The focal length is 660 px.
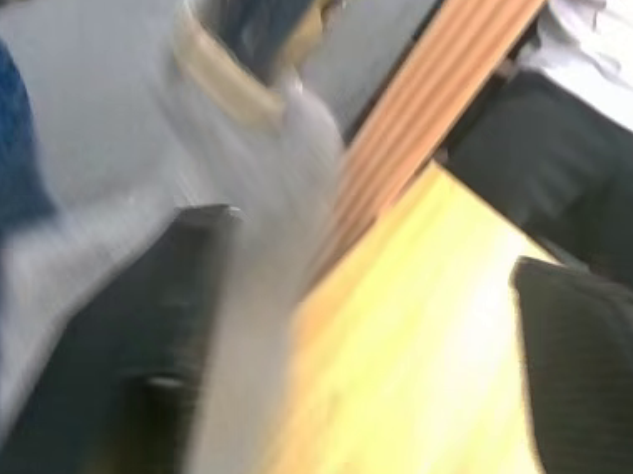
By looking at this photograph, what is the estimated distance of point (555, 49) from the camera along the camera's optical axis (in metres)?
0.963

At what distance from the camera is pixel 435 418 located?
336mm

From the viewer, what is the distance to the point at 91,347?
0.224ft

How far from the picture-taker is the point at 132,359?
68 mm

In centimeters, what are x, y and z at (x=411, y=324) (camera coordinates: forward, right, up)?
(37.8, 5.5, -5.0)

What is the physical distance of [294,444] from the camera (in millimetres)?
294

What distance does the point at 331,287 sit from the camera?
0.378 metres

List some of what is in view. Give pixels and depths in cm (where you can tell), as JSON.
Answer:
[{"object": "person", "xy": [610, 141], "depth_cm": 95.4}, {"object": "grey sock", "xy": [248, 224]}]

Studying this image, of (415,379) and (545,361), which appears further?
(415,379)

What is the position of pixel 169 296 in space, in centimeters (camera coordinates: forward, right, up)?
(7.5, -1.7, -0.7)

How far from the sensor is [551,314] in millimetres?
93

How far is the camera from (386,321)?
374 mm

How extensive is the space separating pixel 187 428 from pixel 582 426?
48mm

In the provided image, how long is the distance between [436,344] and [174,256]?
1.014ft

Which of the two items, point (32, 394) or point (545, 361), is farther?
point (545, 361)

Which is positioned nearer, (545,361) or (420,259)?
(545,361)

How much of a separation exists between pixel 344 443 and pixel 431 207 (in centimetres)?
22.0

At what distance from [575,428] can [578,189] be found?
92.7 cm
